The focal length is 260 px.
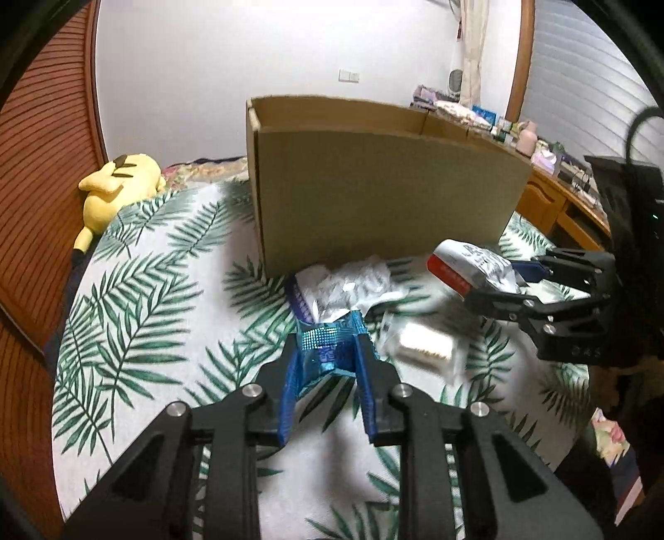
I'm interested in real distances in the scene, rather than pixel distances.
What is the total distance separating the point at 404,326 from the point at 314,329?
7.6 cm

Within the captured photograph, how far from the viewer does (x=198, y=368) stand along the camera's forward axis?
0.147 metres

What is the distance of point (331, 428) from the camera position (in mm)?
130

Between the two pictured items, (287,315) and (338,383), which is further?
(287,315)

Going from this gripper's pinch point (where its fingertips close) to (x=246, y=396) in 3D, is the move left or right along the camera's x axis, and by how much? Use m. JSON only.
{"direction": "left", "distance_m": 0.027}

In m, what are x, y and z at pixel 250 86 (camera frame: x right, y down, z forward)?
(-0.563, -1.348, 1.385)

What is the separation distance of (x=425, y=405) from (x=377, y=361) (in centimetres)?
3.2

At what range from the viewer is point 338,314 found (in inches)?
7.19

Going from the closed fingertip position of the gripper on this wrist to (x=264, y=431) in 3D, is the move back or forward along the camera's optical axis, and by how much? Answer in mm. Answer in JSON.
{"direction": "back", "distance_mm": 66}

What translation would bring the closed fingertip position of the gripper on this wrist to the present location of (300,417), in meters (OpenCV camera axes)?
(-0.017, 0.049, 0.003)

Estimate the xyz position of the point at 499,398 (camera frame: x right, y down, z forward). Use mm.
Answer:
(128, 92, 145)

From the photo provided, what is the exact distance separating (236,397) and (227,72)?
1.977 meters

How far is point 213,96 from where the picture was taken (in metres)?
1.329

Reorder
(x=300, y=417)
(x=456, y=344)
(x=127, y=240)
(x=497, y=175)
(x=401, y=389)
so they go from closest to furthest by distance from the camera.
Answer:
(x=401, y=389) < (x=300, y=417) < (x=456, y=344) < (x=497, y=175) < (x=127, y=240)

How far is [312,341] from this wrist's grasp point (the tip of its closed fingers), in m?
0.009

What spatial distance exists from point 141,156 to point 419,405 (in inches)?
43.73

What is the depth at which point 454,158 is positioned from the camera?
0.174 m

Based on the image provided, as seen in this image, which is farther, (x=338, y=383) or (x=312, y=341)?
(x=338, y=383)

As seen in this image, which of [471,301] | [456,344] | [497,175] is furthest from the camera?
[497,175]

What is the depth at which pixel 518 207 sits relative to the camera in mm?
1147

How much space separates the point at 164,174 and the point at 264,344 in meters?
1.143

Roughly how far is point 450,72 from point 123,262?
2.705 meters

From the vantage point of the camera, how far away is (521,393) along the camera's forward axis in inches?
5.75

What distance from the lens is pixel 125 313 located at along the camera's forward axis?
0.541ft

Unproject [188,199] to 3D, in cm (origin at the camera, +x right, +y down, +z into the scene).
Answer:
(-19.5, -10.5, 30.1)

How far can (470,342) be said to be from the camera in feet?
0.596

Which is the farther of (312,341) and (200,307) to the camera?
(200,307)
